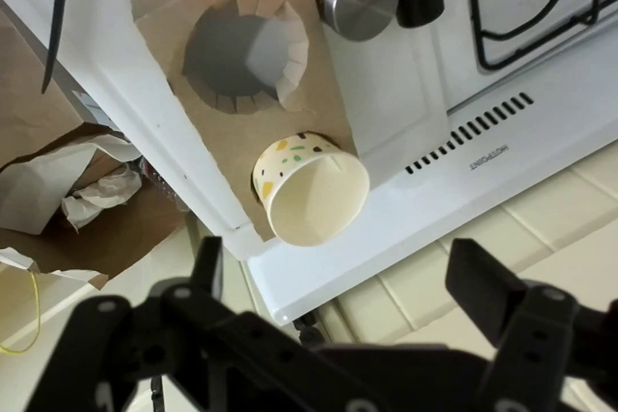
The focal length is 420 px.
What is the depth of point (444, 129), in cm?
47.3
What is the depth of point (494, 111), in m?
0.490
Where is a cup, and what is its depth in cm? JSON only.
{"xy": [309, 176], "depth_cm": 33.7}
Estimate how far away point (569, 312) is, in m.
0.105
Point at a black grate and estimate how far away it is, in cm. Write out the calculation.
Pixel: (466, 132)
Edges: (405, 168), (529, 96)
Apparent size = √((529 - 405)² + (168 - 96)²) = 143 px
True size ≈ 16.5 cm
Distance from the camera = focal length · true size / apparent size = 420 · 16.5 / 143 = 48.5 cm
